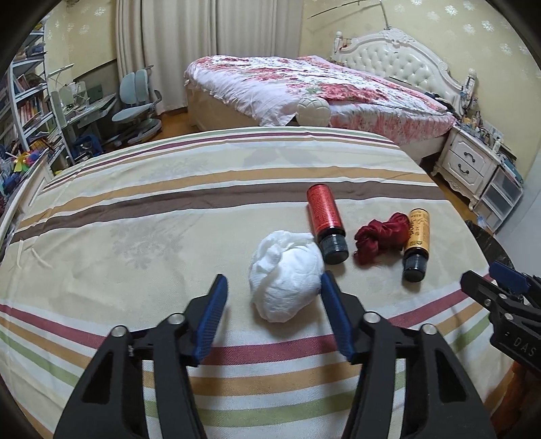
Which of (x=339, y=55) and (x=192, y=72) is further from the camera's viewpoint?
(x=339, y=55)

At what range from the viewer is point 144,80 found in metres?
1.38

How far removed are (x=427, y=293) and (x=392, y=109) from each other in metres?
0.86

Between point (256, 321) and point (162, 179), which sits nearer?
point (256, 321)

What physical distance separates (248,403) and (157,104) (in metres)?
2.86

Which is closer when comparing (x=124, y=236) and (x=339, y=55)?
(x=124, y=236)

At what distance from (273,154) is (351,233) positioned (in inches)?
5.75

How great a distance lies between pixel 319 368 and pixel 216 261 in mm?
103

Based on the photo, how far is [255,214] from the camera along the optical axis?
7.13 inches

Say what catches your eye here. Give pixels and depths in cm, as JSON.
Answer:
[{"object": "striped bedspread", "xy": [135, 209], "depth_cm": 18.3}, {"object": "crumpled white tissue wad", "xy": [286, 275], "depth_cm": 10.4}]

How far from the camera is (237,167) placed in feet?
0.76

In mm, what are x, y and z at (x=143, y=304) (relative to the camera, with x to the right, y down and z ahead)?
(-94, 56, 121)

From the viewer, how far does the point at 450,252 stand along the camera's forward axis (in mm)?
159

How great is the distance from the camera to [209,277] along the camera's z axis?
0.14 metres

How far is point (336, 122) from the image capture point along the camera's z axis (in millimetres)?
546

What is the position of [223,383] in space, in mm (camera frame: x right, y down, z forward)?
(-29, 90, 92)

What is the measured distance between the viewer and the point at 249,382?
0.308ft

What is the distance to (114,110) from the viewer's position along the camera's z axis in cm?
155.2
